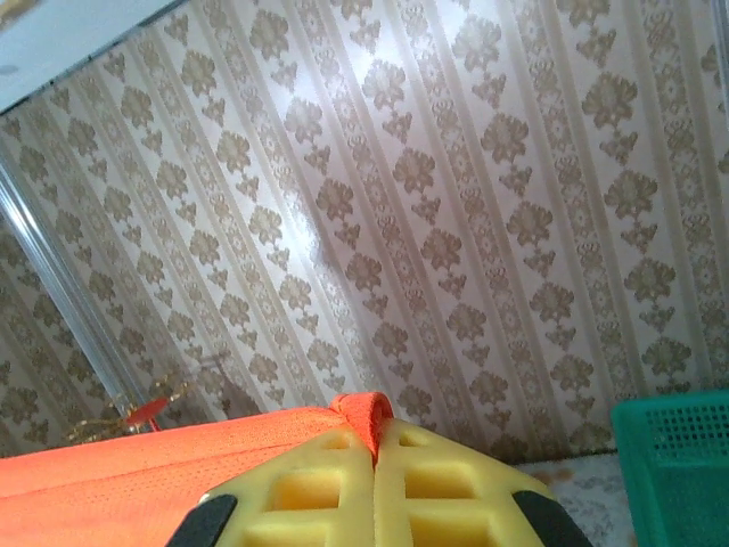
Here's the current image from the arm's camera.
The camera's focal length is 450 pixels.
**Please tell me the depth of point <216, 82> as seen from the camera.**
28.4 in

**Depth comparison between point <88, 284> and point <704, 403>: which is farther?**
point <88, 284>

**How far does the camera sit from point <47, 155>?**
33.4 in

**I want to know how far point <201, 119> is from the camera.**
29.5 in

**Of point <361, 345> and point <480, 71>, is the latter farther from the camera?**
no

